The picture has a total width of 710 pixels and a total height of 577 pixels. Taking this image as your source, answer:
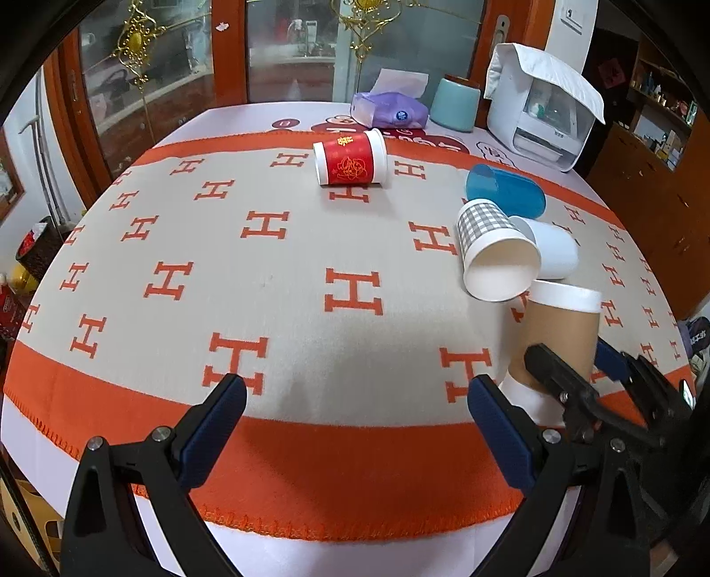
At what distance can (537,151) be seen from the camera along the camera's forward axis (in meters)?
0.487

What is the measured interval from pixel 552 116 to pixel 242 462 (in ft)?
2.679

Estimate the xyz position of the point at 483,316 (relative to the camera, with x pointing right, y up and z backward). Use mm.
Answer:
(115, -13, -221)

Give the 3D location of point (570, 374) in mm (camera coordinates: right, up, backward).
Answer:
(112, -38, -104)

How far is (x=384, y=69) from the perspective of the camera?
348mm

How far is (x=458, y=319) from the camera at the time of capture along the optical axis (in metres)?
0.217

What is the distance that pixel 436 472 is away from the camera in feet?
0.481

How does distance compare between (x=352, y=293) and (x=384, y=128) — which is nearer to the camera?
(x=352, y=293)

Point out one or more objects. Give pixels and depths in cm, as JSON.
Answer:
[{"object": "teal canister", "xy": [455, 104], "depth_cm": 47.2}, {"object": "tissue pack", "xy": [391, 113], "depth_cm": 43.4}, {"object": "white appliance", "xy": [544, 111], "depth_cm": 40.0}, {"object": "red cup", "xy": [351, 164], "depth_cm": 27.6}, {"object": "blue cup", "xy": [506, 191], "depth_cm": 26.9}, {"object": "checked cup", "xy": [495, 253], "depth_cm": 20.0}]

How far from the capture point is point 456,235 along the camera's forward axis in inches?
11.11

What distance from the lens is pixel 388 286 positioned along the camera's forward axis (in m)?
0.230

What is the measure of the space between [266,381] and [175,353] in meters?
0.079

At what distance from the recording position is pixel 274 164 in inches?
13.32

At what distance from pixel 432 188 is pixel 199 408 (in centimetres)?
35.4

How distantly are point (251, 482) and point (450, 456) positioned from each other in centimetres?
12.9

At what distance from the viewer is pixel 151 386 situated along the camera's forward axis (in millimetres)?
157

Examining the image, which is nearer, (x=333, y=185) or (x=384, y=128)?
(x=333, y=185)

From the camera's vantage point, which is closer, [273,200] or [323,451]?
[323,451]
